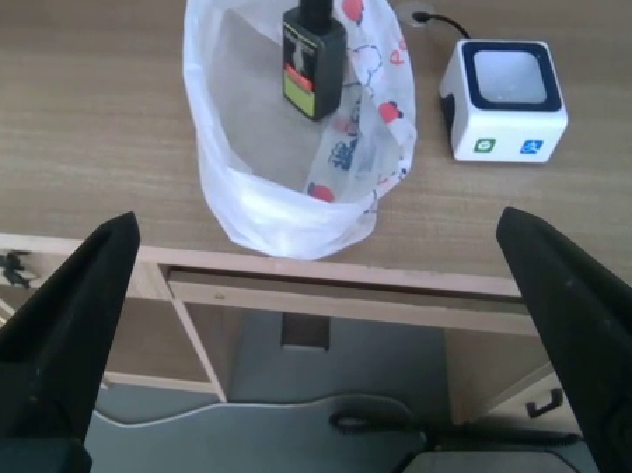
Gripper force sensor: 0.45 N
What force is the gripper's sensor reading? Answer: The gripper's force sensor reads 0.45 N.
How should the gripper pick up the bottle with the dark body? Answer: Grip it gently around its sides and lift it straight up so it doesn't snag on the thin plastic around it.
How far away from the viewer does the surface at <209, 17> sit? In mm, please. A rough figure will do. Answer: 443 millimetres
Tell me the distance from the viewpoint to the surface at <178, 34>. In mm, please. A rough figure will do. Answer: 578 millimetres
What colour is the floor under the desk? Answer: The floor under the desk is grey.
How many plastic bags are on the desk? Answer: Just one.
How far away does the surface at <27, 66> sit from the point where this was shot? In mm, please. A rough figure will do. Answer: 526 millimetres
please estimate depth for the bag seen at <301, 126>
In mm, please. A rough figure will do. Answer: 492 millimetres
